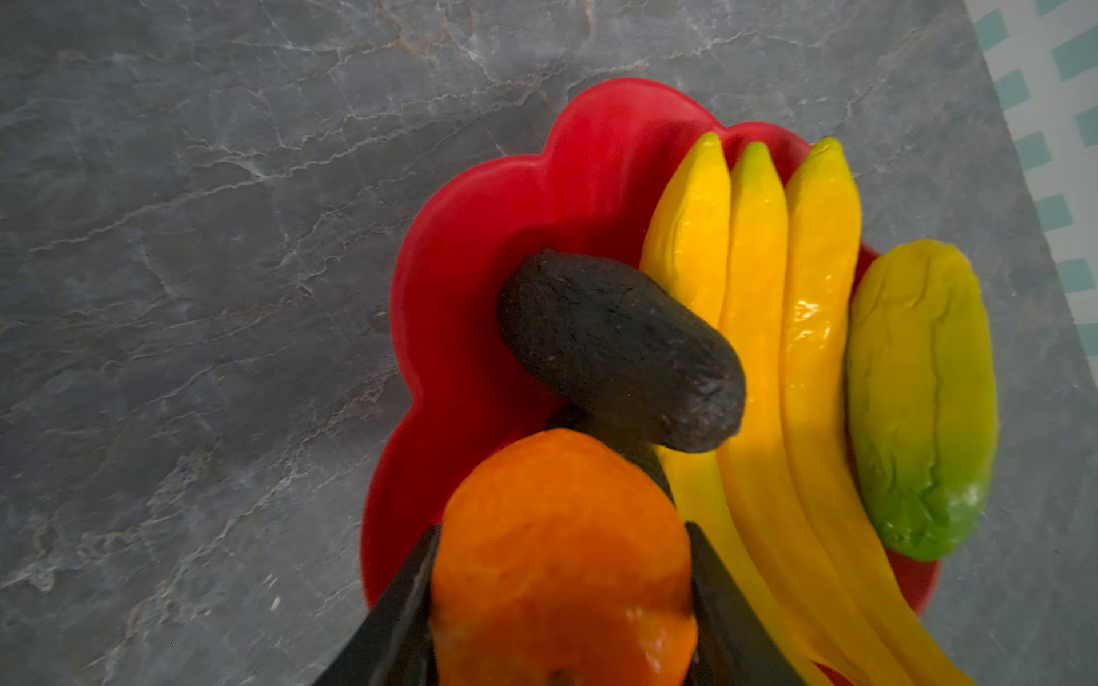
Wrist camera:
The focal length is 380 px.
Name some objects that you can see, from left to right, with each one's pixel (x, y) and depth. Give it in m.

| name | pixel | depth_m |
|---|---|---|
| black avocado | [600, 333] | 0.131 |
| yellow banana | [685, 248] | 0.155 |
| yellow banana | [825, 215] | 0.171 |
| yellow banana | [826, 622] | 0.142 |
| green yellow mango | [921, 383] | 0.160 |

